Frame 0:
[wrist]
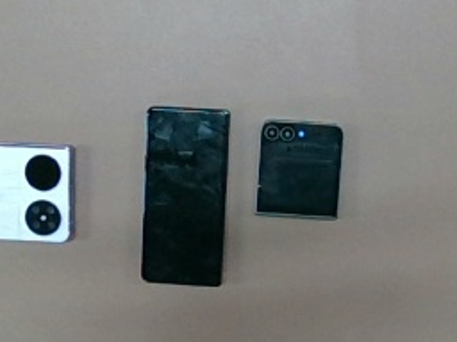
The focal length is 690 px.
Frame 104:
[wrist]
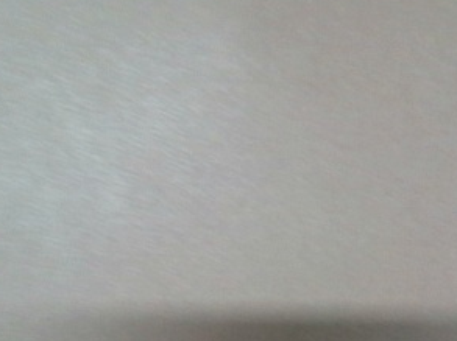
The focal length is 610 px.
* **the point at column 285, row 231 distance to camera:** 153 mm
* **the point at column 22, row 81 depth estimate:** 160 mm
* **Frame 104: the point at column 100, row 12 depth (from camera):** 161 mm
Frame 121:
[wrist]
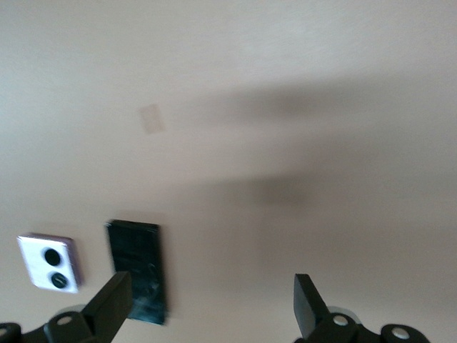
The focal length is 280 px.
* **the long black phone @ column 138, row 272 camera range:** 363 mm
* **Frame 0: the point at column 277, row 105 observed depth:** 598 mm
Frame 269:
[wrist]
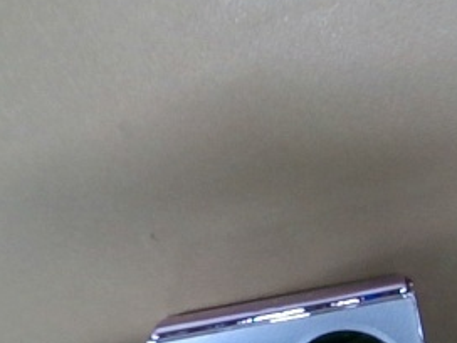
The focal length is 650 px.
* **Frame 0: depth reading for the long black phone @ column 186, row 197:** 607 mm
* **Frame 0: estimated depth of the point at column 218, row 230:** 609 mm
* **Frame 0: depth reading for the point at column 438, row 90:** 587 mm
